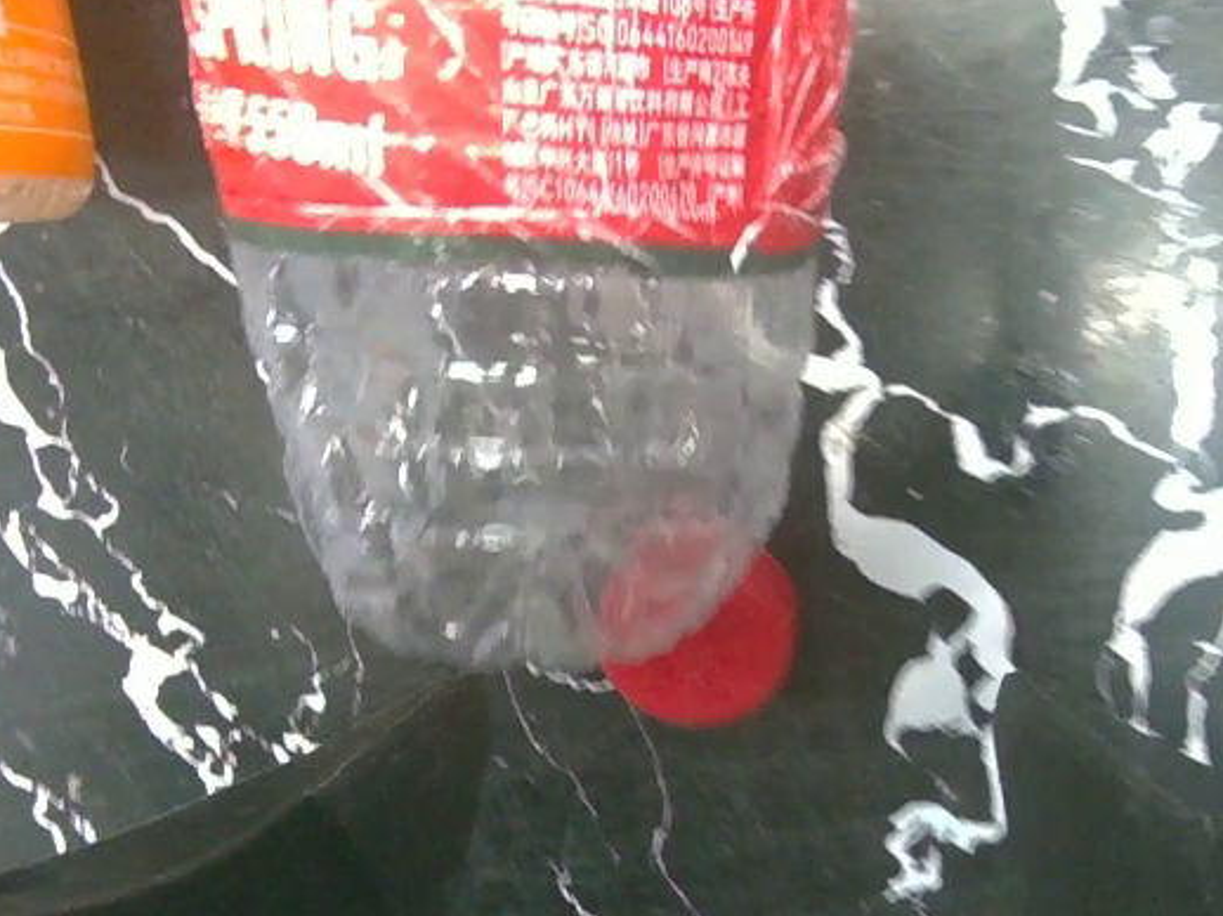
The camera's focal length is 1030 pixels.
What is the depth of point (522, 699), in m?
0.182
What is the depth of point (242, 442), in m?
0.164
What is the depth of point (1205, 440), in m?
0.151
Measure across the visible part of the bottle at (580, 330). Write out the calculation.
Physical span ≈ 5.6 cm
Edge pixels: (246, 330), (813, 330)
Span in pixels = 813 − 246 = 567 px
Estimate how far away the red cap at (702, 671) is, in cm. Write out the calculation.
Physical span ≈ 2.9 cm
Edge pixels: (647, 712), (794, 605)
Span in pixels = √((794 − 647)² + (712 − 605)²) = 182 px
Depth = focal length × physical span / span in pixels = 1030 × 2.9 / 182 = 16.4 cm
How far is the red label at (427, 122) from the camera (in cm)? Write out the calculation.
Physical span ≈ 5.7 cm
Edge pixels: (201, 122), (834, 122)
Span in pixels = 834 − 201 = 633 px
Depth = focal length × physical span / span in pixels = 1030 × 5.7 / 633 = 9.3 cm
